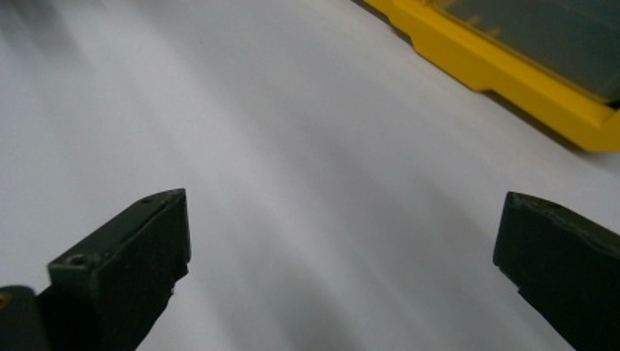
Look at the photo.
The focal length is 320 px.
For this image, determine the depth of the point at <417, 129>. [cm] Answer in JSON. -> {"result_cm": 18.6}
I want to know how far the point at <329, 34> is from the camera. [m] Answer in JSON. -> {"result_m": 0.232}
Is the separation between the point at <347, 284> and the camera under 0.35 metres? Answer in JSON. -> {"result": true}
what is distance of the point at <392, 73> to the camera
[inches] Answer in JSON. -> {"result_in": 8.3}
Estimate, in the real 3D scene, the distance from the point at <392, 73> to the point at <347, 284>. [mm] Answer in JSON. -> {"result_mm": 140}
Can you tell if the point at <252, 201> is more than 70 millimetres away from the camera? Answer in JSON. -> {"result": true}
